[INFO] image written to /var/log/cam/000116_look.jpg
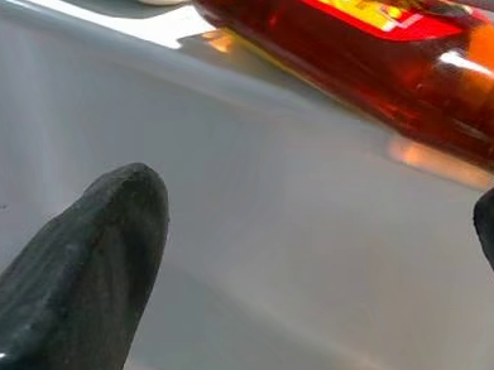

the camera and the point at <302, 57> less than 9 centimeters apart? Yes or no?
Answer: no
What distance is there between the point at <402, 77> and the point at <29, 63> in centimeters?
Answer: 26.1 centimeters
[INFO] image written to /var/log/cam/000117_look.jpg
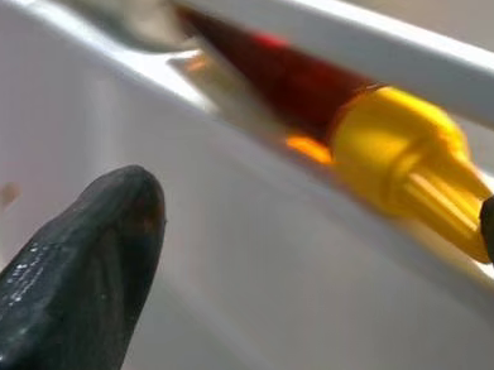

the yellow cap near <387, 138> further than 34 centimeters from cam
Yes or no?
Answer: no
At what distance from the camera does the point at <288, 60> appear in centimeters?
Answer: 17.7 centimeters
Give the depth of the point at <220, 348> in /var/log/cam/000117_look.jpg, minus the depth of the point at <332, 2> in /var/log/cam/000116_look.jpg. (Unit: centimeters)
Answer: 23.0 centimeters
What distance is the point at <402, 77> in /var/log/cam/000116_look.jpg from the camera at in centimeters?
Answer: 11.7 centimeters
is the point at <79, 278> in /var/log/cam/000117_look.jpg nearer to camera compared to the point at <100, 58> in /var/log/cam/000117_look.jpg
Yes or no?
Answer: yes
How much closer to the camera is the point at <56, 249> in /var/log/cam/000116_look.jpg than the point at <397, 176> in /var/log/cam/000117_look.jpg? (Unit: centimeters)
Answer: 7.3 centimeters
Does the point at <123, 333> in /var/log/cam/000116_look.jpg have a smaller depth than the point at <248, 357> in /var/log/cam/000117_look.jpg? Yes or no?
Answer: yes
